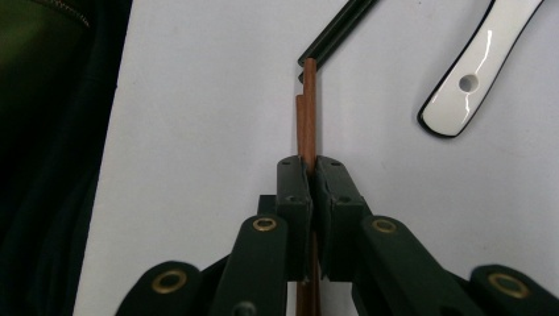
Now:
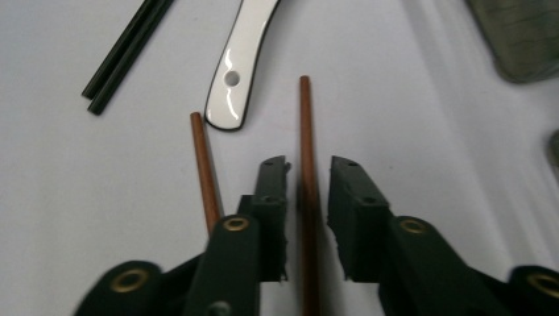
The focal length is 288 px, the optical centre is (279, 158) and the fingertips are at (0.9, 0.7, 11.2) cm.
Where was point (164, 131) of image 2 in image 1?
[369, 117]
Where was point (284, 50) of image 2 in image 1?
[514, 61]
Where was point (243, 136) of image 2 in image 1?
[453, 146]
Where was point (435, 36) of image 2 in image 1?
out of view
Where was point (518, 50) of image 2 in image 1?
out of view
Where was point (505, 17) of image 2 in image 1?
out of view
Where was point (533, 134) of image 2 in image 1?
out of view
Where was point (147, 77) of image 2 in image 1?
[360, 55]
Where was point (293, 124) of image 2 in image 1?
[509, 147]
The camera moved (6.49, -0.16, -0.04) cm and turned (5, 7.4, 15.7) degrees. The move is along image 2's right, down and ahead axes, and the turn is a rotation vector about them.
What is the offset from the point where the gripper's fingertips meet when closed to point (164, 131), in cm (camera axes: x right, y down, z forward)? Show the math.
In image 1: (369, 117)
Lens distortion: small
With the camera's turn undone = (369, 117) rotated by (-5, -7.4, -15.7) degrees = (319, 126)
Shift in x = 319 - 164 = 155 px
Pixels from centre = 319 - 279 = 40 px
Depth = (focal length * move right - pixels from centre * move ahead) / shift = (288 * 6.49 - 40 * (-0.04)) / 155 = (1869.12 - (-1.6)) / 155 = 1870.72 / 155 = 12.1 cm
Right of the camera = (x - centre x) * depth / focal length = (164 - 279) * 12.1 / 288 = -4.8 cm
Down from the camera = (y - centre y) * depth / focal length = (131 - 158) * 12.1 / 288 = -1.1 cm
From the fingertips = (right, down, depth) - fingertips = (-4.8, -1.1, 12.1) - (0.9, 0.7, 11.2) = (-5.7, -1.8, 0.9) cm
Is that point where the fingertips would close? no
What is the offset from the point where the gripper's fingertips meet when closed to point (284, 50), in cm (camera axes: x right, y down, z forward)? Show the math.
In image 1: (514, 61)
Lens distortion: small
With the camera's turn undone = (514, 61) rotated by (-5, -7.4, -15.7) degrees = (425, 47)
Shift in x = 425 - 284 = 141 px
Pixels from centre = 425 - 279 = 146 px
Depth = (focal length * move right - pixels from centre * move ahead) / shift = (288 * 6.49 - 146 * (-0.04)) / 141 = (1869.12 - (-5.84)) / 141 = 1874.96 / 141 = 13.3 cm
Right of the camera = (x - centre x) * depth / focal length = (284 - 279) * 13.3 / 288 = 0.2 cm
Down from the camera = (y - centre y) * depth / focal length = (50 - 158) * 13.3 / 288 = -5.0 cm
From the fingertips = (right, down, depth) - fingertips = (0.2, -5.0, 13.3) - (0.9, 0.7, 11.2) = (-0.7, -5.7, 2.1) cm
Is that point where the fingertips would close? no
